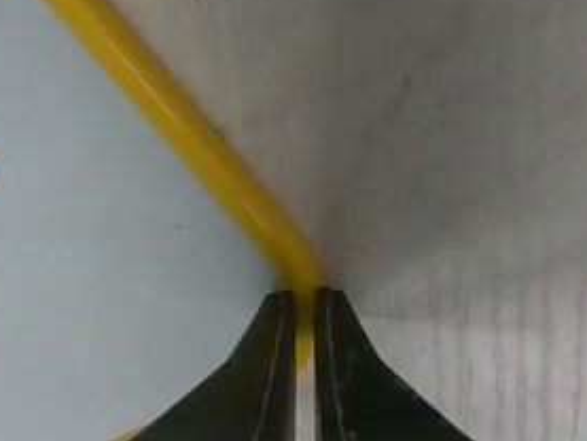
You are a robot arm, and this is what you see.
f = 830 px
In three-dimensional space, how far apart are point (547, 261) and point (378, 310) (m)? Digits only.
0.032
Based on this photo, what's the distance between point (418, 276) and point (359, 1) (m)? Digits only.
0.050
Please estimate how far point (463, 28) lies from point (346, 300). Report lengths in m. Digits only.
0.049
